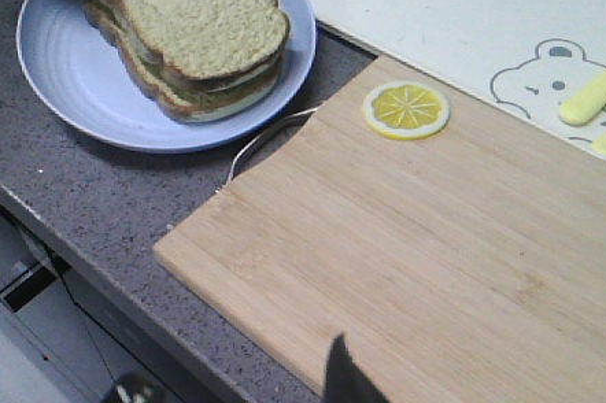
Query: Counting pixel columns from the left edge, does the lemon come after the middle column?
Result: yes
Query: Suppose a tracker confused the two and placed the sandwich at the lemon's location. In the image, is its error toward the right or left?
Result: right
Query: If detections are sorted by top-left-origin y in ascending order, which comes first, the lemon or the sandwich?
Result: the sandwich
